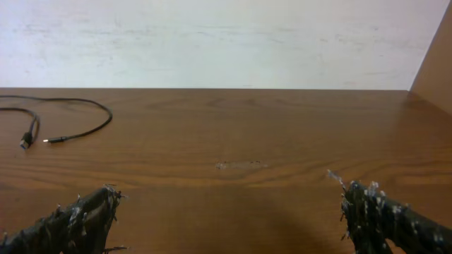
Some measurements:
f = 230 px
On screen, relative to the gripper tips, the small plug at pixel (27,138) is higher.
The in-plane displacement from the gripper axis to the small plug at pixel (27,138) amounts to 339 millimetres left and 110 millimetres down.
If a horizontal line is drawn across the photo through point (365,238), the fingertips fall above it.
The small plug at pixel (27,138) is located 447 millimetres from the end effector's fingertips.
